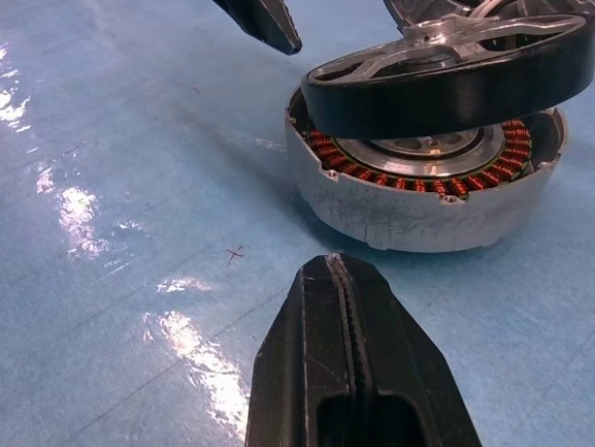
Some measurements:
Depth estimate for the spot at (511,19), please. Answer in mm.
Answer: In camera coordinates, the spot at (511,19) has a depth of 146 mm.
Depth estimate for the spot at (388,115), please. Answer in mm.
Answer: In camera coordinates, the spot at (388,115) has a depth of 106 mm.
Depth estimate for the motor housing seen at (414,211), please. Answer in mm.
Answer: In camera coordinates, the motor housing seen at (414,211) has a depth of 121 mm.
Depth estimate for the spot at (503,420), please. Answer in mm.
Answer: In camera coordinates, the spot at (503,420) has a depth of 109 mm.
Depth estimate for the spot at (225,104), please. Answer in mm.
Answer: In camera coordinates, the spot at (225,104) has a depth of 228 mm.
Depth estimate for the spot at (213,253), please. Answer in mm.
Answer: In camera coordinates, the spot at (213,253) has a depth of 153 mm.
